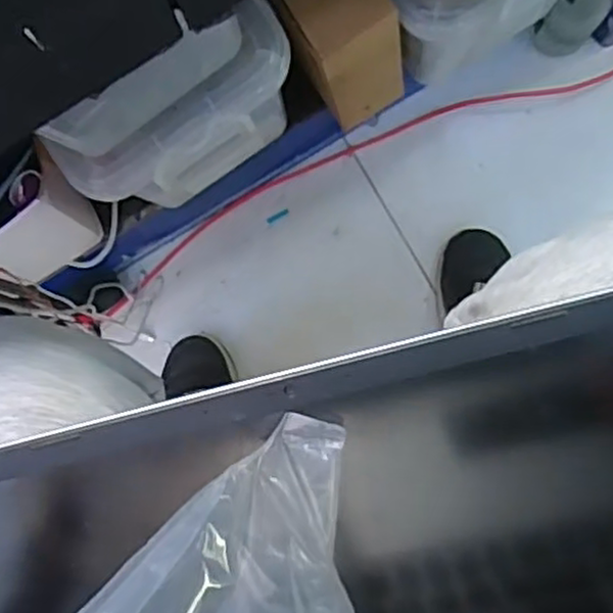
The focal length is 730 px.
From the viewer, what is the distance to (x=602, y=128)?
3.313 ft

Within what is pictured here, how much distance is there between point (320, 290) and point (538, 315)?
0.755m

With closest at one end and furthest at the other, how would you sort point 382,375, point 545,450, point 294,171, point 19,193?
point 382,375, point 545,450, point 19,193, point 294,171

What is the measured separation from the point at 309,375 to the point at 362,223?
744 mm

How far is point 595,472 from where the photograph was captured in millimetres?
429

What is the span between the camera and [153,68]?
62.6 cm

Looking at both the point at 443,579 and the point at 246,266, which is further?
the point at 246,266

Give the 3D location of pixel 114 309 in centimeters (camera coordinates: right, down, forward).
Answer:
(-25.6, 0.3, 96.4)

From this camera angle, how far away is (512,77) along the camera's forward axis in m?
1.004

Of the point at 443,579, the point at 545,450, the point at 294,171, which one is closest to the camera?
the point at 443,579

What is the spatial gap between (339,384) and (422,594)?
0.186 metres

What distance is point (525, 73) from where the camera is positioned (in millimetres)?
1004

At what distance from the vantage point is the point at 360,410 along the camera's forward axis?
1.566 feet

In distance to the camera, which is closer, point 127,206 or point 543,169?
point 127,206

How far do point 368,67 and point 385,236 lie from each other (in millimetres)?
284

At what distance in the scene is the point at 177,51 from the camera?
2.054 ft

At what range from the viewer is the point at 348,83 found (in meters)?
0.743

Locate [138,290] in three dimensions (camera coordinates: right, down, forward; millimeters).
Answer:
(-232, -22, 998)

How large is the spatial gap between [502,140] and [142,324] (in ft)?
1.766

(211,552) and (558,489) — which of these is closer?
(211,552)

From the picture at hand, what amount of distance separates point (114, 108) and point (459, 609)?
1.588 feet

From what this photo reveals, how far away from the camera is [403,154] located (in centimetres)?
97.9

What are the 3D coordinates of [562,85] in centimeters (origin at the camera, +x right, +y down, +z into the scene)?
(34.2, -29.6, 100.8)
